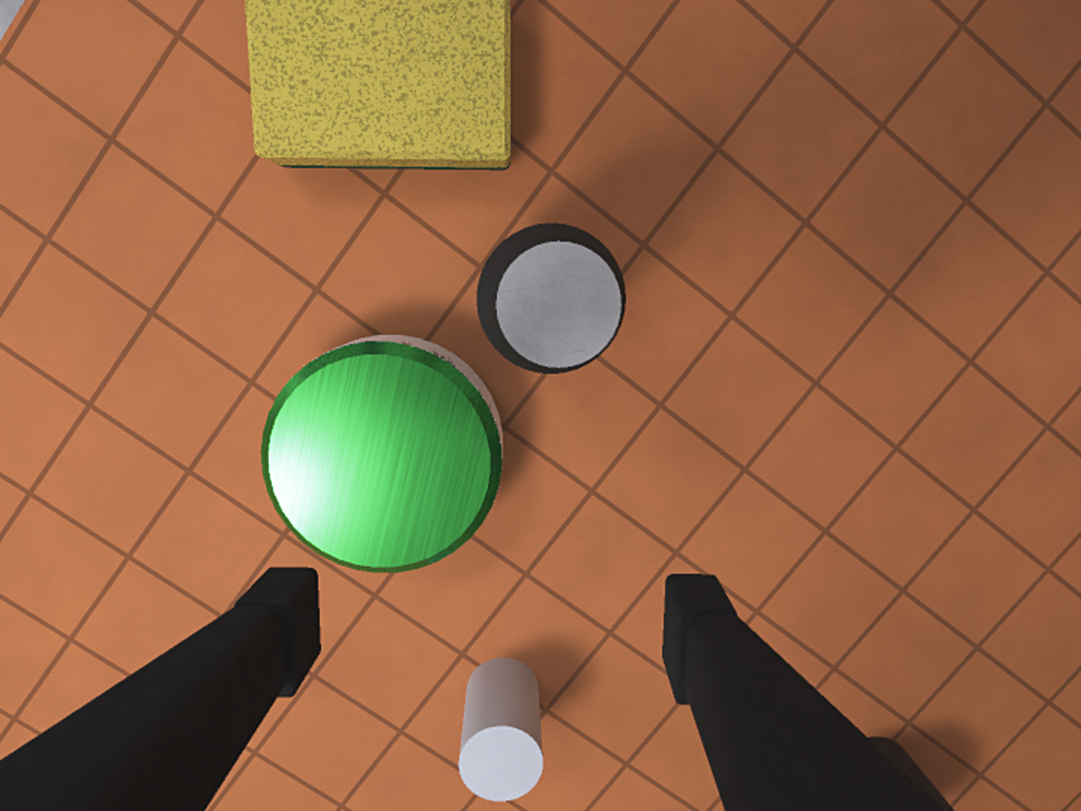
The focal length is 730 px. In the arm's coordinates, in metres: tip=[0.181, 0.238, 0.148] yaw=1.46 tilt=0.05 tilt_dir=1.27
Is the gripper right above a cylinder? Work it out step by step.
Cylinder: pixel (502, 730)
Going straight down, the gripper lands at: (500, 458)
Offset right in the picture ≈ 0.002 m
Offset up in the picture ≈ -0.096 m
Picture right, in the arm's axes = (cos(yaw), sin(yaw)) = (cos(1.46), sin(1.46)) = (0.111, 0.994)
Picture up, in the arm's axes = (-sin(yaw), cos(yaw)) = (-0.994, 0.111)
Move = offset right × picture right + offset up × picture up = 0.002 × (0.111, 0.994) + (-0.096) × (-0.994, 0.111) = (0.096, -0.009) m
Target = tip + move = (0.181, 0.238) + (0.096, -0.009) = (0.277, 0.229) m
Length of the move = √(0.096² + (-0.009)²) = 0.096 m
Lined up (within 0.02 m)? 0.096 ≥ 0.02, so no
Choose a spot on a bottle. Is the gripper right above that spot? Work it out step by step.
Bottle: pixel (551, 298)
Going straight down, the gripper lands at: (500, 458)
Offset right in the picture ≈ 0.013 m
Offset up in the picture ≈ 0.060 m
Picture right, in the arm's axes = (cos(yaw), sin(yaw)) = (cos(1.46), sin(1.46)) = (0.111, 0.994)
Picture up, in the arm's axes = (-sin(yaw), cos(yaw)) = (-0.994, 0.111)
Move = offset right × picture right + offset up × picture up = 0.013 × (0.111, 0.994) + 0.060 × (-0.994, 0.111) = (-0.058, 0.020) m
Target = tip + move = (0.181, 0.238) + (-0.058, 0.020) = (0.123, 0.258) m
Length of the move = √((-0.058)² + 0.020²) = 0.061 m
Lined up (within 0.02 m)? 0.061 ≥ 0.02, so no
